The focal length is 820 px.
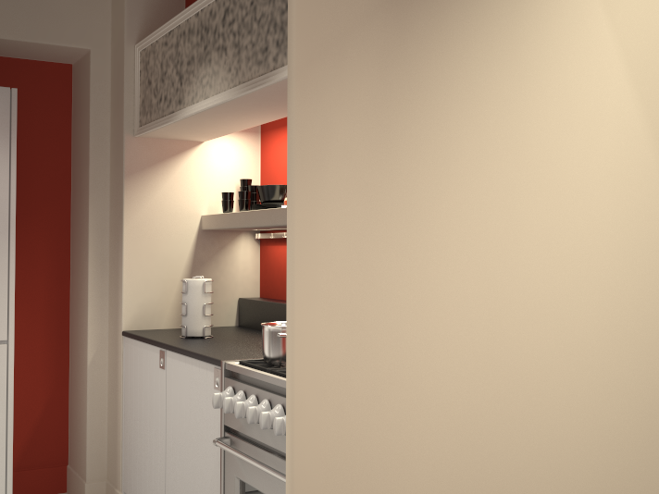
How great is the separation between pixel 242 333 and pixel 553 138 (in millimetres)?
4143

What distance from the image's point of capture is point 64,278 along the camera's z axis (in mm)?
4919

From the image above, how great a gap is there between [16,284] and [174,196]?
3.71ft

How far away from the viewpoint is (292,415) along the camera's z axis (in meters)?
0.35

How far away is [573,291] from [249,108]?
11.2ft

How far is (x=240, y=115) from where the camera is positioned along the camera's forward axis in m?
3.73

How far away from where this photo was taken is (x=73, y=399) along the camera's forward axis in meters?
4.84

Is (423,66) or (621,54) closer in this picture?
(621,54)

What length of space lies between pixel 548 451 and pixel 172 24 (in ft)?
13.0

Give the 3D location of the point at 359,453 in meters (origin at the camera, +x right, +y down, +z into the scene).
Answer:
(0.01, 0.08, 0.30)

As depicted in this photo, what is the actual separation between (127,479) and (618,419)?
442 centimetres

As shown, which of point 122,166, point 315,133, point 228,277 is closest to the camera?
point 315,133

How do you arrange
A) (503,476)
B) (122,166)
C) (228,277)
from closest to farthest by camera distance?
(503,476), (122,166), (228,277)

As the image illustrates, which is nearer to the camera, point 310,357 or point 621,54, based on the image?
point 621,54

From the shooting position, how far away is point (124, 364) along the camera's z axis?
437cm

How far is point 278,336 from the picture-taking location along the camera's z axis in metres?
3.07

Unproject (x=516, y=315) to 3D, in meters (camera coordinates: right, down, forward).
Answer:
(0.05, 0.02, 0.23)

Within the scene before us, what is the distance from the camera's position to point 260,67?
3.12 meters

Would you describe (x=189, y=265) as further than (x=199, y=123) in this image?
Yes

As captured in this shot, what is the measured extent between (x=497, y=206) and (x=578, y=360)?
51mm

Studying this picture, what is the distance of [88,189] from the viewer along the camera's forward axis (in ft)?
15.0

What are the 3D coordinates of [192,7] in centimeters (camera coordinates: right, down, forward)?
(-62, -109, 370)

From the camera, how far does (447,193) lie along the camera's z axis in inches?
10.2
